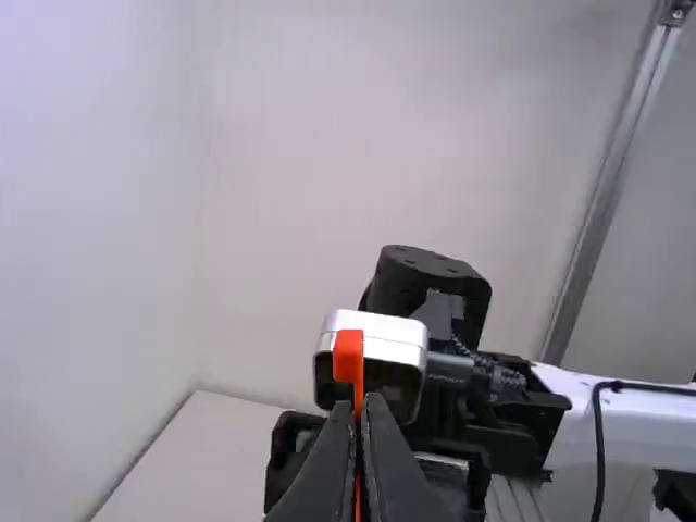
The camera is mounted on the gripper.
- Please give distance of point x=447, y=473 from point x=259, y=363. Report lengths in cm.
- 88.4cm.
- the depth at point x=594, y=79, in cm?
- 76.9cm.
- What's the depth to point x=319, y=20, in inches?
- 31.0in.
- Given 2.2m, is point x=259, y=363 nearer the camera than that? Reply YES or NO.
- YES.
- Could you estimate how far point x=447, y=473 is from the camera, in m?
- 0.188m.
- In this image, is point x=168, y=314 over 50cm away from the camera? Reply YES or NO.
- YES.
